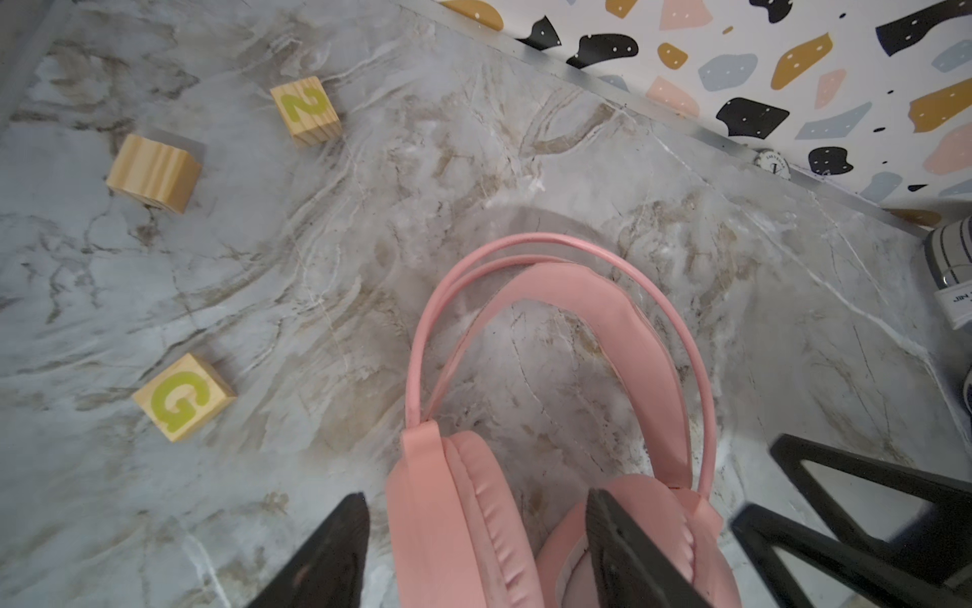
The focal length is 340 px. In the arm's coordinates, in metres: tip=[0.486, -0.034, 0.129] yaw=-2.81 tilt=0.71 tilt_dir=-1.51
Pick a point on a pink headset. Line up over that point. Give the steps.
Pink headset: at (460, 545)
Going straight down, the gripper lands at: (452, 482)
Gap right in the image ≈ 0.002 m
Gap up in the image ≈ -0.018 m
Image right, in the arm's axes = (cos(yaw), sin(yaw)) = (cos(-2.81), sin(-2.81)) = (-0.946, -0.326)
Image up, in the arm's axes = (-sin(yaw), cos(yaw)) = (0.326, -0.946)
Move = gap right × image right + gap up × image up = 0.002 × (-0.946, -0.326) + (-0.018) × (0.326, -0.946) = (-0.008, 0.016) m
Goal = tip + move = (0.486, -0.034) + (-0.008, 0.016) = (0.478, -0.018) m
Distance to move = √((-0.008)² + 0.016²) = 0.018 m
Lined up already (within 0.02 m)? 0.018 < 0.02, so yes
